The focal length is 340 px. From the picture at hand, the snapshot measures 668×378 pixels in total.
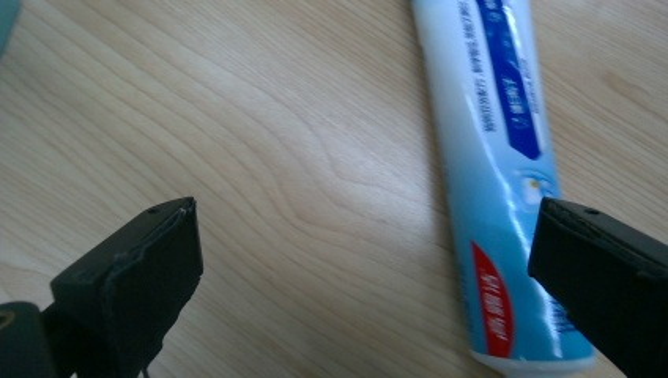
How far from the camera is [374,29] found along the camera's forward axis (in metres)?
0.163

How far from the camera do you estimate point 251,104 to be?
160 millimetres

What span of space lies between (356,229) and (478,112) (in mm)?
66

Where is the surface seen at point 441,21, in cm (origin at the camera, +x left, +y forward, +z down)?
(-4.5, 13.9, -6.9)

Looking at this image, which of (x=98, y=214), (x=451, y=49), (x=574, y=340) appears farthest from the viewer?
(x=98, y=214)

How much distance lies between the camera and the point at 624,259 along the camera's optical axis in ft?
0.203

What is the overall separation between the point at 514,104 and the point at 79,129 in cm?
19.1

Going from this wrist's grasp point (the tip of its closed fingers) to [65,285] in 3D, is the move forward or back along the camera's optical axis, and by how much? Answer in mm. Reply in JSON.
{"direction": "back", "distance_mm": 64}

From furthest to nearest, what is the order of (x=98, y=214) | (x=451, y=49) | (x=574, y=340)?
(x=98, y=214), (x=451, y=49), (x=574, y=340)

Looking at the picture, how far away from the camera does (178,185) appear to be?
0.156m

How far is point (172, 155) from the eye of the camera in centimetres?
15.8

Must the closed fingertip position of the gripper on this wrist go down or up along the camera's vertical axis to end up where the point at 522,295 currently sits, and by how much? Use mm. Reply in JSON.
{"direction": "down", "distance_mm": 25}

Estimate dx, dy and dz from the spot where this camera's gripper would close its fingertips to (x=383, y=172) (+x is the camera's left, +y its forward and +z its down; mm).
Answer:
(-13, 39, -16)

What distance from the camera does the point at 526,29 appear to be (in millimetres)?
133

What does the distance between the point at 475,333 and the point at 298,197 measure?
86mm

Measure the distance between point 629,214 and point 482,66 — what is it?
3.52 inches

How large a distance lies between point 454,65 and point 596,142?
7.4 centimetres

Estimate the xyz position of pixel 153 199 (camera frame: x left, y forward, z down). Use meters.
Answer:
(0.081, 0.155, 0.004)

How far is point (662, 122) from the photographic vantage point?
14.7 centimetres

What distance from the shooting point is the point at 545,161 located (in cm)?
11.7

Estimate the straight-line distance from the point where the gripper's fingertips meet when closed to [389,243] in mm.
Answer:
40

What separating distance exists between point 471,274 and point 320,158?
0.078 m

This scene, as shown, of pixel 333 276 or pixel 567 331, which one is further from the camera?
pixel 333 276

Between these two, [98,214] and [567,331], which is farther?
[98,214]

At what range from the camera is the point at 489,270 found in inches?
4.45

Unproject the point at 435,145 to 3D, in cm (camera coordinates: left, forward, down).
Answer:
(-4.6, 15.2, -2.0)

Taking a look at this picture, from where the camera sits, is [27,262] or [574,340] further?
[27,262]
